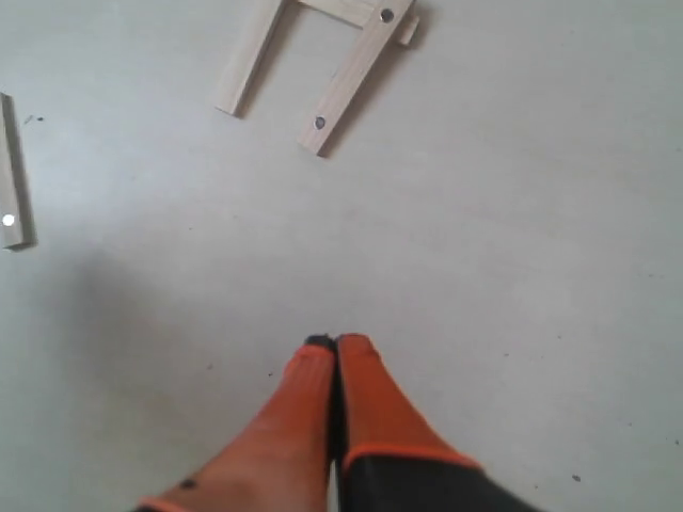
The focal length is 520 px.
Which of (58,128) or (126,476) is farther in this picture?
(58,128)

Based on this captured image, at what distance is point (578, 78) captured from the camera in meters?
0.31

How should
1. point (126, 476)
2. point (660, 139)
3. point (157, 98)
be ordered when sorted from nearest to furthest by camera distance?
point (660, 139) → point (126, 476) → point (157, 98)

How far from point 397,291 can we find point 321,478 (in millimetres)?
254

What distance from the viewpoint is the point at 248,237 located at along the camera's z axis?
1.116 feet

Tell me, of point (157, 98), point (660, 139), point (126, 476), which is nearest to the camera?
point (660, 139)

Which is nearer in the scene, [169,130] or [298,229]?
[298,229]

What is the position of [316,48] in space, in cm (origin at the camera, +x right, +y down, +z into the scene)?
(-1.6, -12.2, 34.3)

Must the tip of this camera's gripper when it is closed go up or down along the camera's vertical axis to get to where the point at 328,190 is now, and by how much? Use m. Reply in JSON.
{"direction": "up", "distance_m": 0.060}

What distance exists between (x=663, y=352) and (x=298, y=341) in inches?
8.00

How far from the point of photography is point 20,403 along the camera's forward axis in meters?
0.36

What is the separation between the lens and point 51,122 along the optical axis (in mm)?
379

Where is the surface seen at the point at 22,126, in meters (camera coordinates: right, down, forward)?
(-0.229, -0.079, 0.384)

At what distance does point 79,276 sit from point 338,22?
0.24m

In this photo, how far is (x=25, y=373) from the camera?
36.0cm

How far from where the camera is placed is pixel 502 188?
31.2 cm

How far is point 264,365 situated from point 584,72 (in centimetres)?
26.0

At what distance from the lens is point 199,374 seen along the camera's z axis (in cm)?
33.6

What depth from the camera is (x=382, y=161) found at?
32.8 centimetres

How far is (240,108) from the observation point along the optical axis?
0.35 metres

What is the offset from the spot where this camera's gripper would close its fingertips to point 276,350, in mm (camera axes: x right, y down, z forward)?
(-39, 40, 207)

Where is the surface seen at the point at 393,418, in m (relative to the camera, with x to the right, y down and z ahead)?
(0.008, 0.029, 0.082)

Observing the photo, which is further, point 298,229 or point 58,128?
point 58,128

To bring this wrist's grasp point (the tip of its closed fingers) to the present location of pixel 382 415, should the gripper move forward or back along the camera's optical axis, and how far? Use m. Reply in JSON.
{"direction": "back", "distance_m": 0.037}

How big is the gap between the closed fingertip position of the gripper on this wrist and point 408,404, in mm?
34

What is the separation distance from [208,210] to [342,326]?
11.7 cm

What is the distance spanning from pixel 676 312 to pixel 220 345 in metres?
0.26
